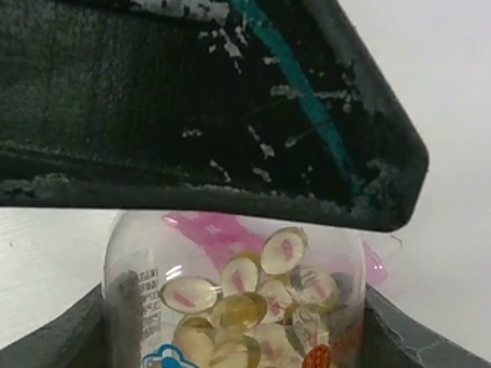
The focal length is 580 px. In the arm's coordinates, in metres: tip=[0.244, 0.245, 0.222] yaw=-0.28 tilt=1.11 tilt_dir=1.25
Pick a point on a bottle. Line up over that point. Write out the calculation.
Bottle: pixel (235, 311)
Spot straight below the gripper: (236, 281)
Gap right in the image ≈ -0.004 m
Gap up in the image ≈ -0.012 m
Image right, in the arm's axes = (cos(yaw), sin(yaw)) = (cos(-0.28), sin(-0.28)) = (0.961, -0.276)
Image up, in the arm's axes = (-sin(yaw), cos(yaw)) = (0.276, 0.961)
Move = gap right × image right + gap up × image up = -0.004 × (0.961, -0.276) + (-0.012) × (0.276, 0.961) = (-0.007, -0.010) m
New position = tip + move = (0.244, 0.245) + (-0.007, -0.010) = (0.237, 0.235) m
Length of the move = √((-0.007)² + (-0.010)²) = 0.012 m
Already lined up (within 0.02 m)? 0.012 < 0.02, so yes
